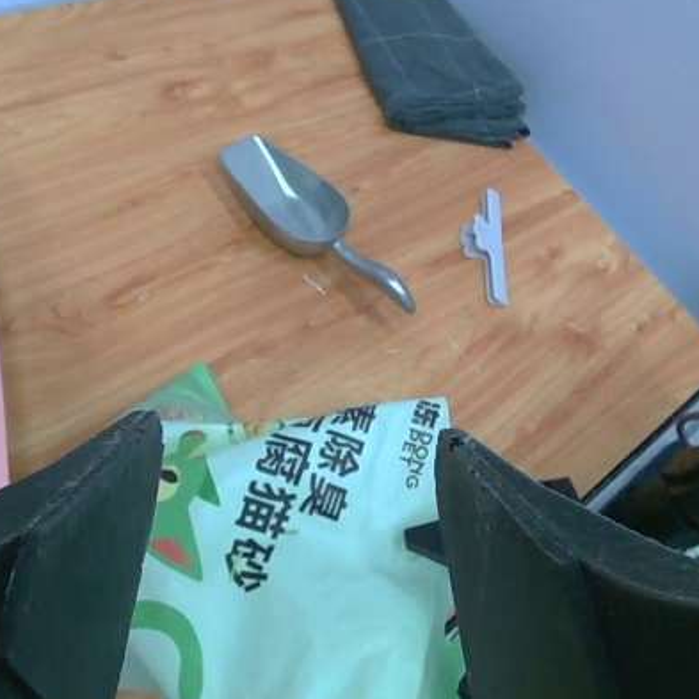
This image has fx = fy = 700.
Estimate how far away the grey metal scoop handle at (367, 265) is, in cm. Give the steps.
Actual size ≈ 9.3 cm
Edges: (336, 240), (416, 303)
Size in pixels = √((416 − 336)² + (303 − 240)²) = 102 px
Distance = focal length × actual size ÷ size in pixels = 700 × 9.3 ÷ 102 = 63.8 cm
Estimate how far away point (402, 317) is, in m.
0.654
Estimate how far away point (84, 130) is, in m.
0.652
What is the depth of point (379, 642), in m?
0.330
